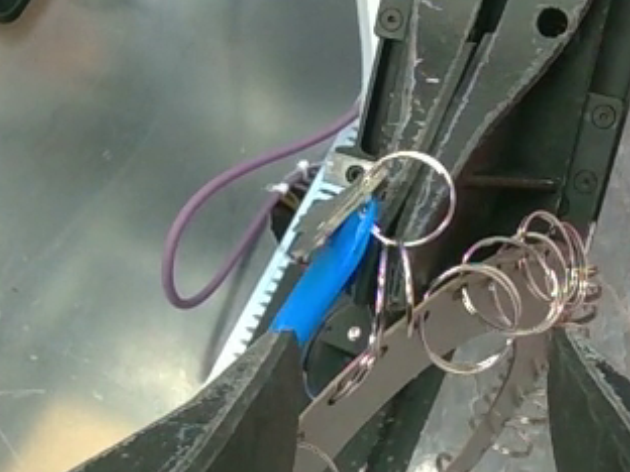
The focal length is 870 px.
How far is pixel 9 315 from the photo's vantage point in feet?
2.158

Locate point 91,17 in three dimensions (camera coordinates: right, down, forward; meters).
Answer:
(-0.188, -0.188, 0.782)

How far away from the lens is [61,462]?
610 mm

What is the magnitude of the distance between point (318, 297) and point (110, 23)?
0.667 m

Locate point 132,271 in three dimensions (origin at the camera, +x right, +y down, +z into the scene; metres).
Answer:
(-0.133, 0.027, 0.673)

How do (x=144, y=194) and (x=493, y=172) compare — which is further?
(x=144, y=194)

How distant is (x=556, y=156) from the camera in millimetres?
222

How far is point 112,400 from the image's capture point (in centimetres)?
62.9

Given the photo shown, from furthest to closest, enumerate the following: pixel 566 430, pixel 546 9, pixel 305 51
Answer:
pixel 305 51
pixel 546 9
pixel 566 430

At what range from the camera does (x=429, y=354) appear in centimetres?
17.1

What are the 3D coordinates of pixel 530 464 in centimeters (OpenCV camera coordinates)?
(15.5, 16.4, 60.6)

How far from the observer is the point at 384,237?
166 millimetres

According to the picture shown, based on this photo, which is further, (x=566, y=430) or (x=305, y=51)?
(x=305, y=51)

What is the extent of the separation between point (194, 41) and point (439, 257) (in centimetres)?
63.0

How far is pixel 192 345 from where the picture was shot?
2.121ft

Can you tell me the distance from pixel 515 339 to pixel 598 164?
0.068 m

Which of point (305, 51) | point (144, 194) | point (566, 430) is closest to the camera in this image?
point (566, 430)

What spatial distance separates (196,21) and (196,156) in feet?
0.452

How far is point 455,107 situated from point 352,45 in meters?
0.598

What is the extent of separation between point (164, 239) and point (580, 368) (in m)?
0.588

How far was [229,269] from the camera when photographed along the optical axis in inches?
26.45

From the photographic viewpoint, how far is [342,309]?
0.170 metres
